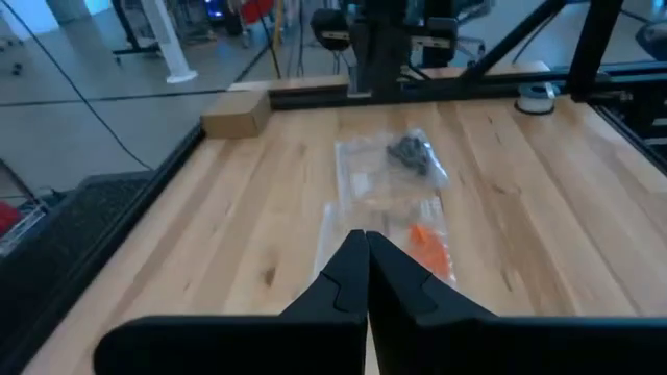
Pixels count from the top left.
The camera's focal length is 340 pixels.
distance from camera to the box near [235, 120]	627 millimeters.
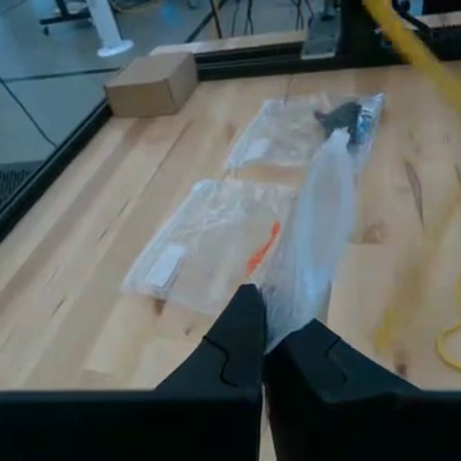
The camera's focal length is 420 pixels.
distance from camera to the box near [150, 88]	583 millimeters.
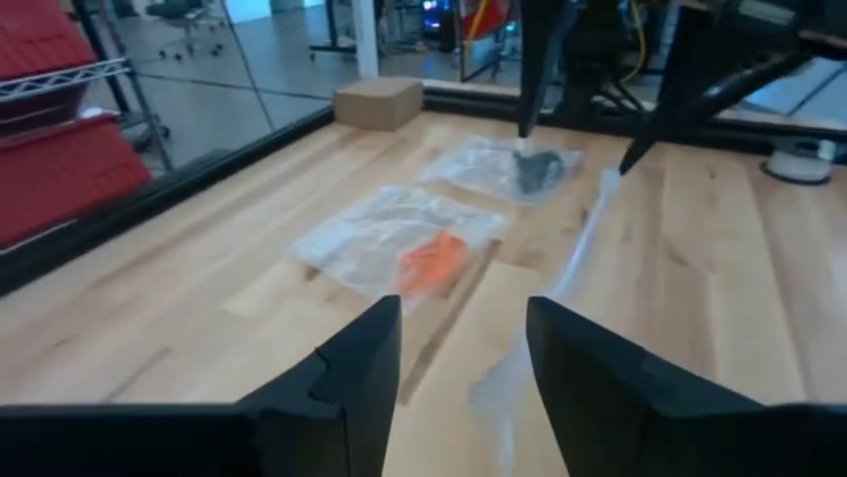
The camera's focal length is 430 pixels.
distance from camera to the box near [377, 105]	638 millimeters.
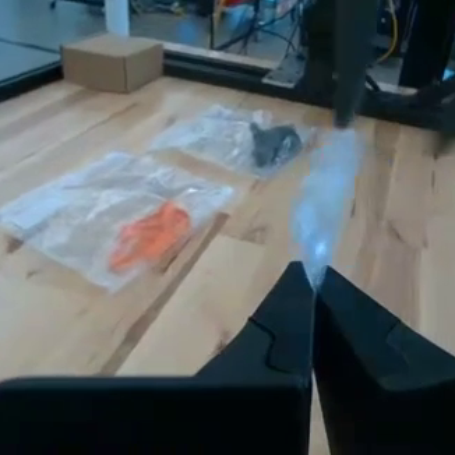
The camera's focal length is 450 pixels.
distance from camera to the box near [112, 63]	619 millimeters.
